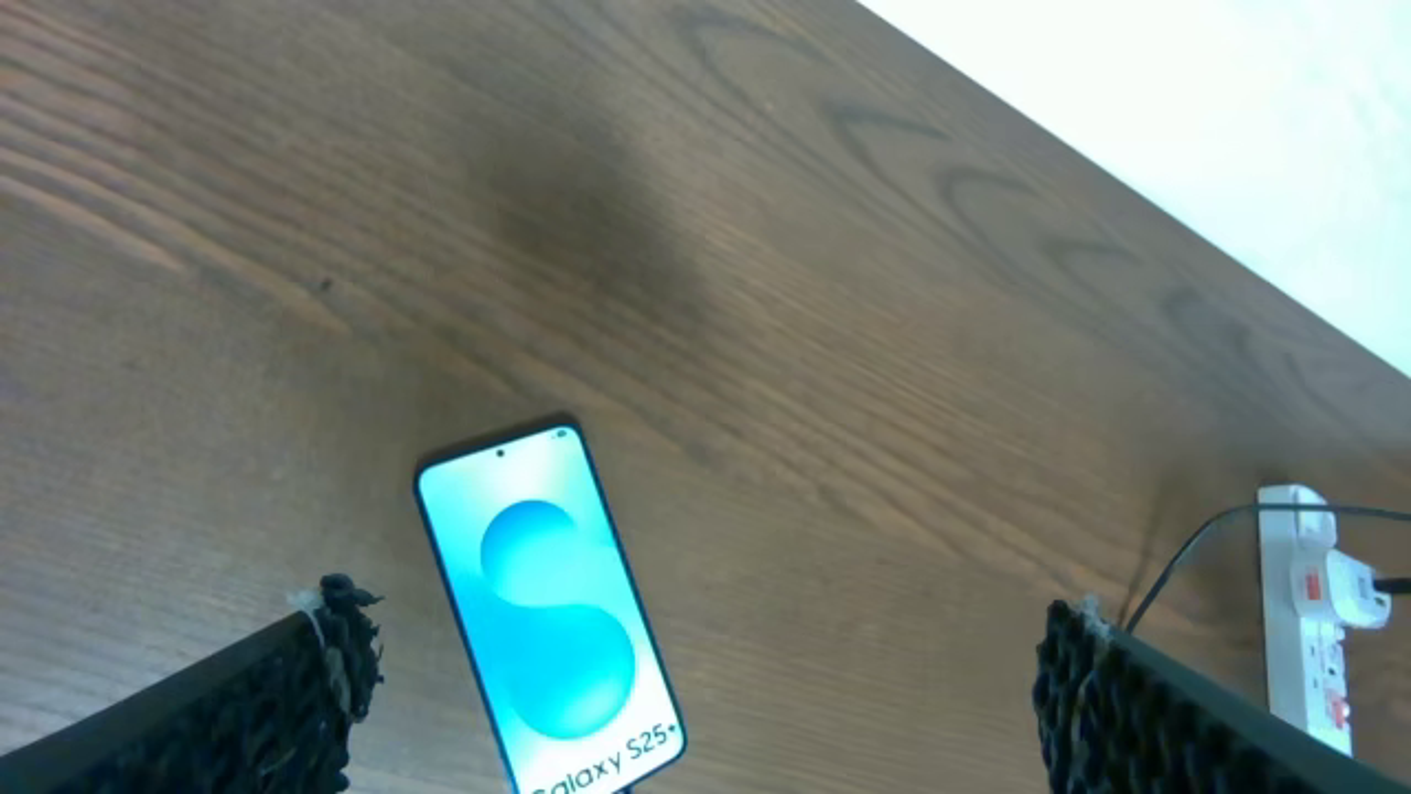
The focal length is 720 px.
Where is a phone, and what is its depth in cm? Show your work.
Location: (532, 561)
Endpoints: (466, 642), (633, 586)
Size in pixels = sqrt((633 - 466)^2 + (642 - 586)^2) = 176 px
True size: about 7.3 cm
Depth = focal length * true size / size in pixels = 720 * 7.3 / 176 = 29.9 cm
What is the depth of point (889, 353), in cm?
43.0
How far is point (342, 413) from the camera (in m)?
0.293
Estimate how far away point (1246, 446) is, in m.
0.578
